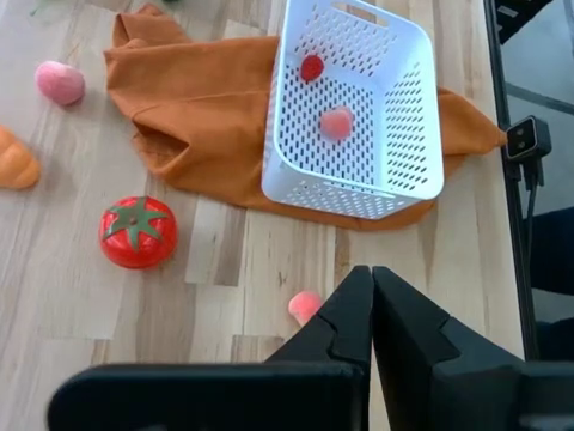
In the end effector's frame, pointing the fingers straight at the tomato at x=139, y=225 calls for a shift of 15.6 centimetres to the left and 4.3 centimetres down.
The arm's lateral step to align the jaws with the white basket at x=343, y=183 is 1.0 centimetres to the left.
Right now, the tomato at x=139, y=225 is 22.7 centimetres from the gripper tips.
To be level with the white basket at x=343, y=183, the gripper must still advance 18.6 centimetres.
